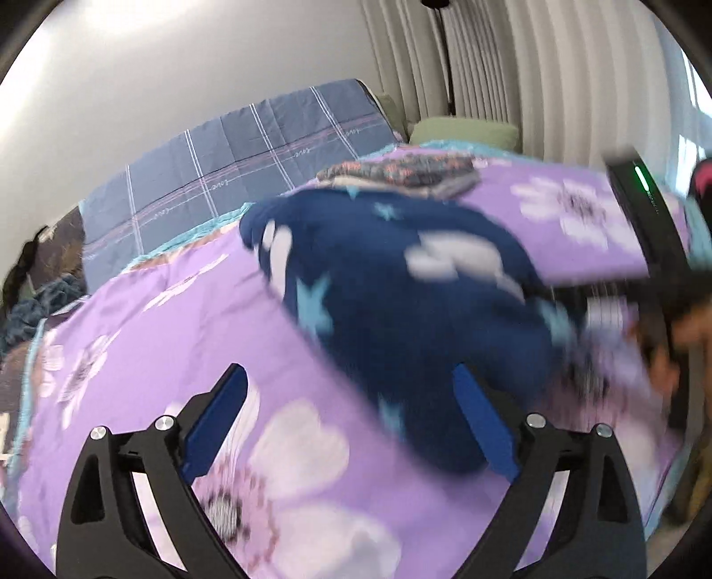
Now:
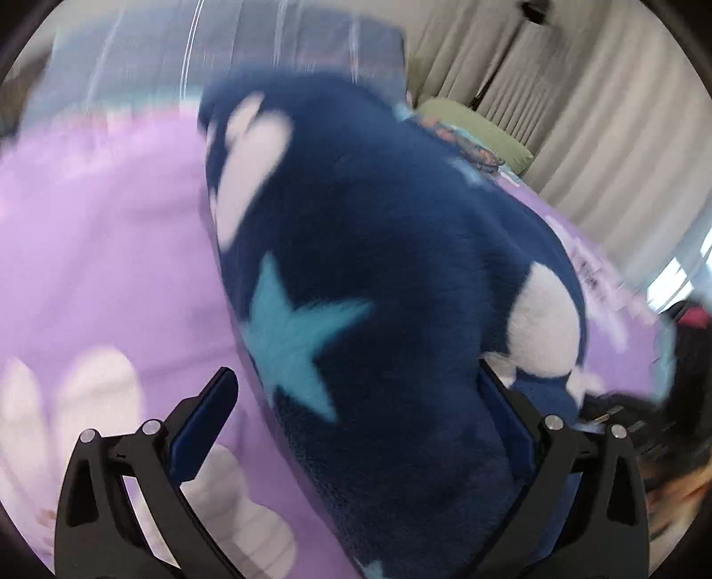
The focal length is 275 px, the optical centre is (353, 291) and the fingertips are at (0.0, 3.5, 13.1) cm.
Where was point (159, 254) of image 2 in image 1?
[251, 324]
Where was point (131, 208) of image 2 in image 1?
[224, 307]
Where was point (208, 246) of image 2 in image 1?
[278, 308]
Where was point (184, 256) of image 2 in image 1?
[267, 321]
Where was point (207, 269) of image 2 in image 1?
[281, 321]
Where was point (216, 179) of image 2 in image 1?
[269, 269]
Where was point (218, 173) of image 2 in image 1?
[269, 267]
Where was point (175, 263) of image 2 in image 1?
[262, 326]
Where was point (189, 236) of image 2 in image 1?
[267, 309]
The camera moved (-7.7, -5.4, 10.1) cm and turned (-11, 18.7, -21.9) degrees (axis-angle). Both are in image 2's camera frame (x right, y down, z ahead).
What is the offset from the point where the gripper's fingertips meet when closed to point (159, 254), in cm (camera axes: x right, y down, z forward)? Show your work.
In image 1: (251, 324)
Lens distortion: too large to triangulate
Depth by eye ≈ 15.3 cm
Right of the camera ≈ -13.3 cm
Down from the camera ≈ -2.6 cm
Offset = (right, down, depth) - fingertips = (-13.3, -2.6, 15.3) - (0.0, 3.5, 13.1) = (-13.3, -6.1, 2.2) cm
If I closed now, would that point be between the fingertips? no
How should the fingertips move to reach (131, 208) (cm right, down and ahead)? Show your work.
In image 1: (224, 307)
Lens distortion: too large to triangulate
Depth by eye ≈ 16.5 cm
Right of the camera ≈ -18.4 cm
Down from the camera ≈ -6.9 cm
Offset = (right, down, depth) - fingertips = (-18.4, -6.9, 16.5) - (0.0, 3.5, 13.1) = (-18.4, -10.4, 3.4) cm
If I closed now, would that point be between the fingertips? no
